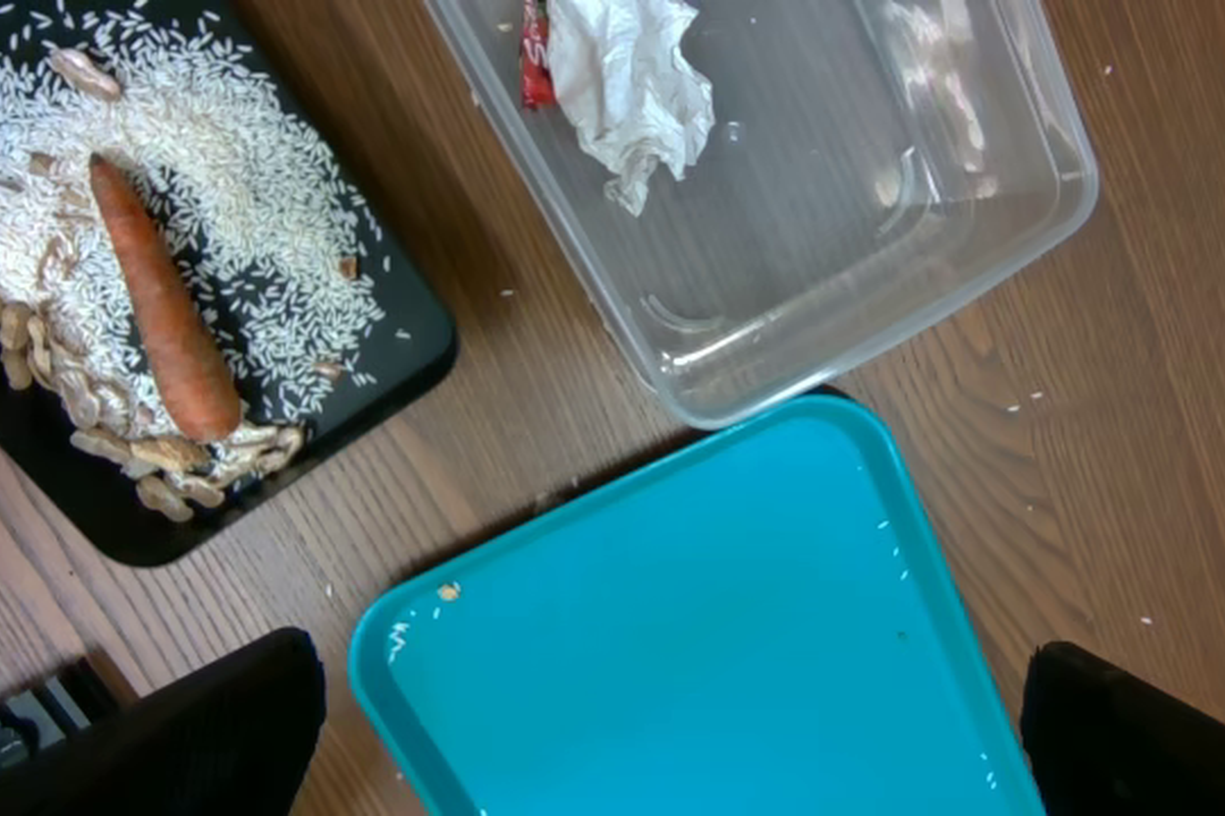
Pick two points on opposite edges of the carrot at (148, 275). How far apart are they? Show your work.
Physical size ≈ 13.0 cm
Opposite edges: (97, 156), (219, 439)
Apparent size = √((219 − 97)² + (439 − 156)²) = 308 px
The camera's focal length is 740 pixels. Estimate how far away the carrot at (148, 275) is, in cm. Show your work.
Distance = focal length × physical size ÷ apparent size = 740 × 13.0 ÷ 308 = 31.2 cm
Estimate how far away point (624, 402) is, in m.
0.370
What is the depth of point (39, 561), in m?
0.347
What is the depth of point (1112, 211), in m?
0.387
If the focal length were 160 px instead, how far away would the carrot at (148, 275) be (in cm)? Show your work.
Distance = focal length × physical size ÷ apparent size = 160 × 13.0 ÷ 308 = 6.8 cm
